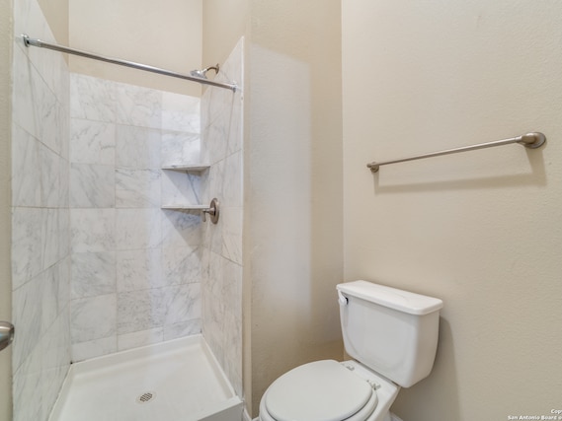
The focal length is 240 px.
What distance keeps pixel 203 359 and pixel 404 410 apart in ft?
4.15

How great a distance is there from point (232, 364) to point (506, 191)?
143 centimetres

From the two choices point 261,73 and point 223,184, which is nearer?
point 261,73

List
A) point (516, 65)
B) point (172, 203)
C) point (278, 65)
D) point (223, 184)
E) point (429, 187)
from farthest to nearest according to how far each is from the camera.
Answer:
point (172, 203) → point (223, 184) → point (278, 65) → point (429, 187) → point (516, 65)

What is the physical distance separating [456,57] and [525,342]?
98 cm

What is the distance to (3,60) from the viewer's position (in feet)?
2.50

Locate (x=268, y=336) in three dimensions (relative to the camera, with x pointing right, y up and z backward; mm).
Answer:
(-64, -604, -1167)

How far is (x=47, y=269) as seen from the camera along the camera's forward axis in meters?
1.12

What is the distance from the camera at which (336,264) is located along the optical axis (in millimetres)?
1384

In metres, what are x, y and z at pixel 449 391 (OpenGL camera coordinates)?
(0.63, -0.69, -0.94)

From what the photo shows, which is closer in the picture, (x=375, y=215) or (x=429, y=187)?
(x=429, y=187)

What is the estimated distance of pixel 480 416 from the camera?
2.79 ft

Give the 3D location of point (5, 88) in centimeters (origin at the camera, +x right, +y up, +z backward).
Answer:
(-88, 39, -76)

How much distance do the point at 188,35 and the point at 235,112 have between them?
1.19 metres

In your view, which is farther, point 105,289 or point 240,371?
point 105,289

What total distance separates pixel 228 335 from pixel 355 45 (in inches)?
68.9

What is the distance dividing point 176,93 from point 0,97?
4.03 feet

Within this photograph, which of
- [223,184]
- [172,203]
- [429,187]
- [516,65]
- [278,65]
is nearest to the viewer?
[516,65]

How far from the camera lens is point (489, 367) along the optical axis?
832 mm

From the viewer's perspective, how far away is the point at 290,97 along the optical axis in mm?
1246

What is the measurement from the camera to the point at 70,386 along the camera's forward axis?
1417 millimetres

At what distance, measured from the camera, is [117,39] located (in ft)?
5.54

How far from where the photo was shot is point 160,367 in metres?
1.64
